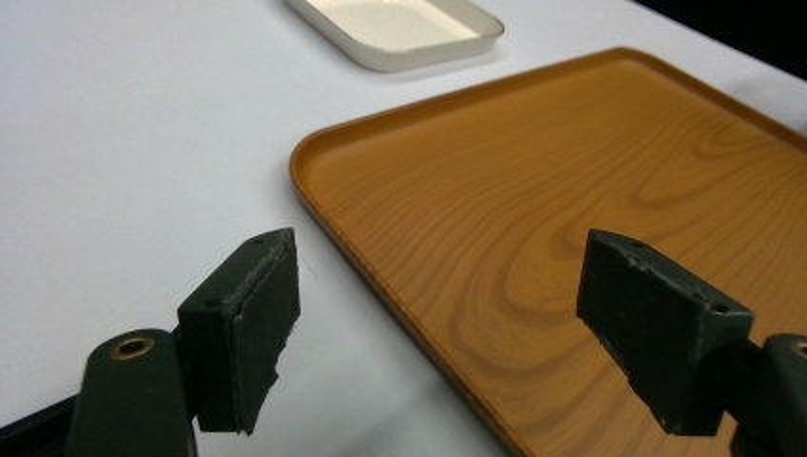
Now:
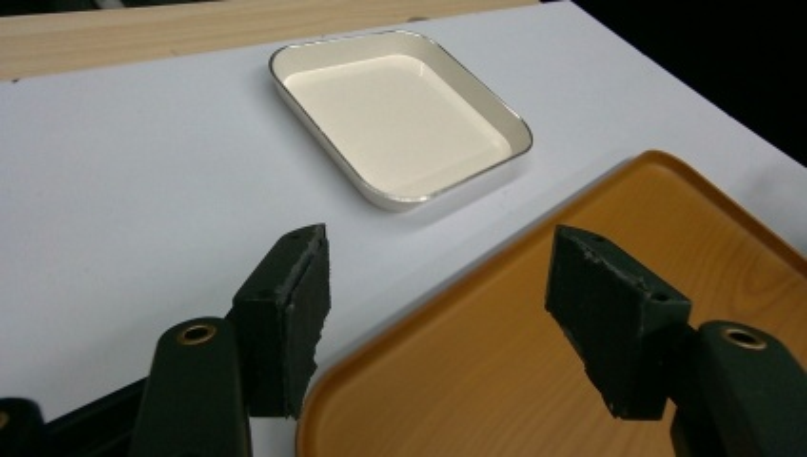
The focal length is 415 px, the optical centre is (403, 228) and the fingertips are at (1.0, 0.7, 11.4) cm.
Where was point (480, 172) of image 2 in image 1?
[456, 42]
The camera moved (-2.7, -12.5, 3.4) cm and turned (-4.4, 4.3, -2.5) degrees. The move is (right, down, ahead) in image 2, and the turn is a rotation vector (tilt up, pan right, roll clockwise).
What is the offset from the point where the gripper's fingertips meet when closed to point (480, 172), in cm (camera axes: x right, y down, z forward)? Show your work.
Match in image 1: (456, 42)
Lens distortion: small
Corrected for the turn = (456, 42) rotated by (4.4, -4.3, 2.5) degrees = (435, 6)
Parallax in y = 6 − 172 = -166 px
Pixels from centre = 6 − 228 = -222 px
Depth = (focal length × move down − pixels from centre × move ahead) ÷ parallax = (415 × (-12.5) − (-222) × 3.4) ÷ (-166) = (-5187.5 − (-754.8)) ÷ (-166) = -4432.7 ÷ (-166) = 26.7 cm
Right of the camera = (x − centre x) × depth ÷ focal length = (480 − 403) × 26.7 ÷ 415 = 5.0 cm
Down from the camera = (y − centre y) × depth ÷ focal length = (172 − 228) × 26.7 ÷ 415 = -3.6 cm
From the fingertips = (right, down, depth) − fingertips = (5.0, -3.6, 26.7) − (1.0, 0.7, 11.4) = (4.0, -4.3, 15.3) cm
If I closed now, would that point be between the fingertips? no
